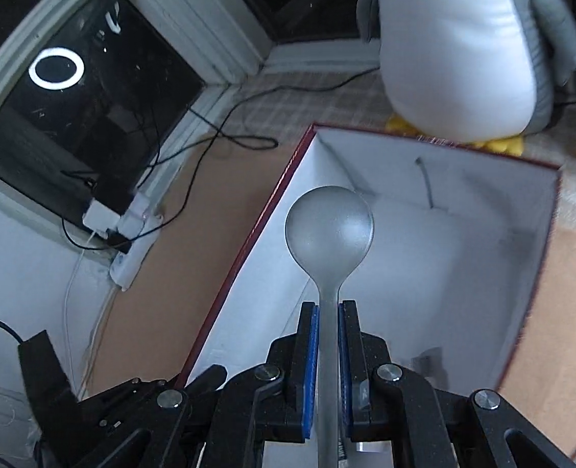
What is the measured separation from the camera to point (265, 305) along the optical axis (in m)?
0.264

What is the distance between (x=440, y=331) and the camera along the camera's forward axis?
221 millimetres

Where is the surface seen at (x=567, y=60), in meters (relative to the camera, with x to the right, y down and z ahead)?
(0.218, -0.143, 0.148)

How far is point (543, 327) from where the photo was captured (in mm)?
176

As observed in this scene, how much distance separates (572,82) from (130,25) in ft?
2.138

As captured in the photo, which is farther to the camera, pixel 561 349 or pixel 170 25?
pixel 170 25

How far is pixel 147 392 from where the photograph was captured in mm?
211

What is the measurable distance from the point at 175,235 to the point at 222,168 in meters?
0.121

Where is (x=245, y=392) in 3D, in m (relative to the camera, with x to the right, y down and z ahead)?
(-0.011, 0.039, 0.070)

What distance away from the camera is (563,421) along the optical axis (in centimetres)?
13.5

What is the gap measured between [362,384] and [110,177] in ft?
1.579

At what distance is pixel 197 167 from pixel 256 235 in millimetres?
309

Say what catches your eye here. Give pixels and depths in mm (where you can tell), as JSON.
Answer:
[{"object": "open box", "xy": [537, 242]}, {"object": "grey spoon", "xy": [329, 226], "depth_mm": 129}]

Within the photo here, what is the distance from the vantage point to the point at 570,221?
7.49 inches

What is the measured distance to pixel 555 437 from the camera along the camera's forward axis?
0.133m

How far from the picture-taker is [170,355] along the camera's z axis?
1.187ft

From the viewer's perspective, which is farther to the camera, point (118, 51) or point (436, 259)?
point (118, 51)
